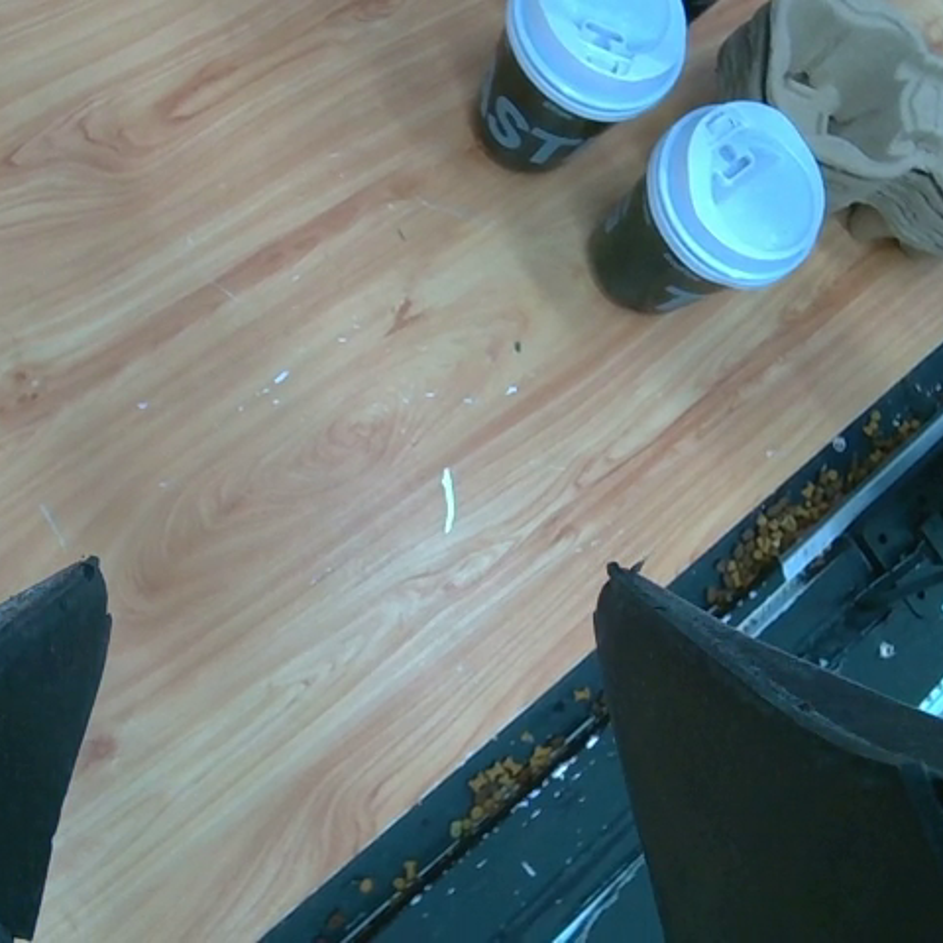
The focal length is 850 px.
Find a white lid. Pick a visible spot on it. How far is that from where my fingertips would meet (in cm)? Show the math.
Where the fingertips would meet: at (351, 579), depth ≈ 14.9 cm
White lid: at (602, 48), depth ≈ 38.4 cm
Forward = object depth − fingertip depth = 38.4 − 14.9 = 23.5 cm
Right of the fingertips ≈ 11.2 cm
Down from the fingertips ≈ -21.4 cm
Distance = √(forward² + right² + down²) = √(23.5² + 11.2² + (-21.4)²) = 33.7 cm
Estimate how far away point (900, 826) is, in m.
0.067
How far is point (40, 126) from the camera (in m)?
0.424
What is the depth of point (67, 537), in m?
0.397
